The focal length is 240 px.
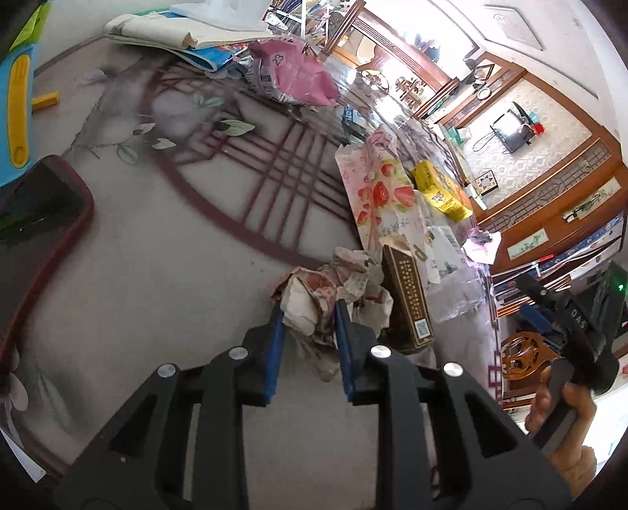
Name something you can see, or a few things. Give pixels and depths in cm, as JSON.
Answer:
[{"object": "dark carton", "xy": [406, 299], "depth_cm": 14.9}, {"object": "crumpled paper wad", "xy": [334, 294], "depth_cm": 12.1}, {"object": "table", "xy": [169, 252], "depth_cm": 13.0}]

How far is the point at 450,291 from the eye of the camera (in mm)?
193

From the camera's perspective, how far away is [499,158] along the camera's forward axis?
7.606ft

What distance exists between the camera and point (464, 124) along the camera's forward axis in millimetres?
3109

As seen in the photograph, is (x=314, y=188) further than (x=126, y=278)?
Yes

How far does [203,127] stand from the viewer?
0.605 feet

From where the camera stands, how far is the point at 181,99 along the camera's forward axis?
18.5cm

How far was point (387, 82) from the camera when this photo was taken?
2.028 feet

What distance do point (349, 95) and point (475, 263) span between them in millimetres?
400

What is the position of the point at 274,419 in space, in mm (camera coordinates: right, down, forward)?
(-23, 104, 117)

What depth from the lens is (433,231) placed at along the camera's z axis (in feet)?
0.668

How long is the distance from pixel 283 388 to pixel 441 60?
5550 mm

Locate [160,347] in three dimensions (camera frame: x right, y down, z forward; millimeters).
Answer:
(-83, 55, 104)

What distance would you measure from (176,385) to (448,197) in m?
0.405

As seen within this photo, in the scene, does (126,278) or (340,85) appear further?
(340,85)

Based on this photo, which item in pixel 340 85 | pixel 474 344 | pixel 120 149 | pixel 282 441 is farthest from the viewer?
pixel 340 85

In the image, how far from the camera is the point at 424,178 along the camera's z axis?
1.100ft

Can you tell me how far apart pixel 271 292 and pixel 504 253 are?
2683 millimetres
